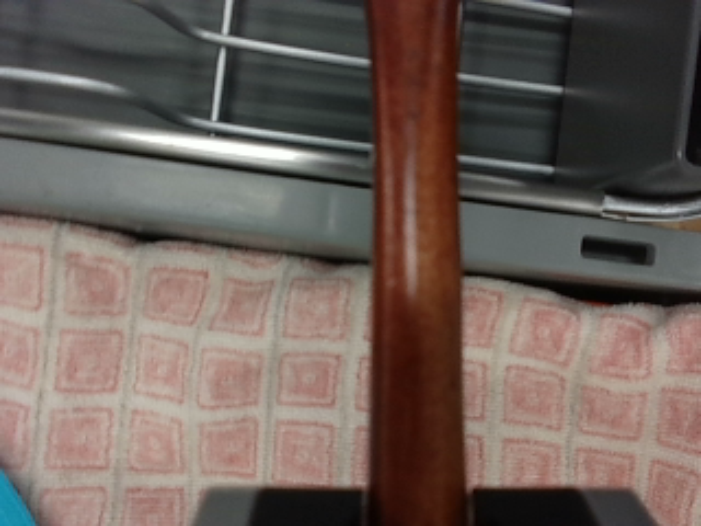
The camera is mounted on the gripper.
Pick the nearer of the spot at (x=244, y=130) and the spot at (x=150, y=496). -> spot at (x=150, y=496)
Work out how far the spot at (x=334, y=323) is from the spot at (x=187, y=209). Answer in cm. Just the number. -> 5.1
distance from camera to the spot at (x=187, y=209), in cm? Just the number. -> 16.9
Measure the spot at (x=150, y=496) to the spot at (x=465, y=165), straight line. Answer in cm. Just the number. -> 15.5
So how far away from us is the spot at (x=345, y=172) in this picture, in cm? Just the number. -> 17.3
